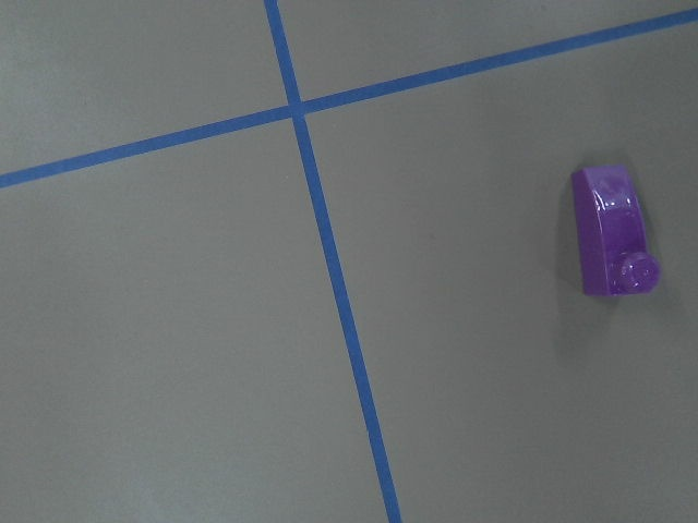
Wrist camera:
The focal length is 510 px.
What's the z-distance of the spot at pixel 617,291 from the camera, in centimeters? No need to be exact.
35 centimeters.
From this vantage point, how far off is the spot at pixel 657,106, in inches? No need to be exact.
15 inches.
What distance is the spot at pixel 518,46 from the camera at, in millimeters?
392 millimeters.
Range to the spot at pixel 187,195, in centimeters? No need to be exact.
39 centimeters.
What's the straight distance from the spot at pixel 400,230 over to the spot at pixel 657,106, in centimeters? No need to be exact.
22 centimeters.
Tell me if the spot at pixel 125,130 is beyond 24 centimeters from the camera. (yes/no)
Yes.
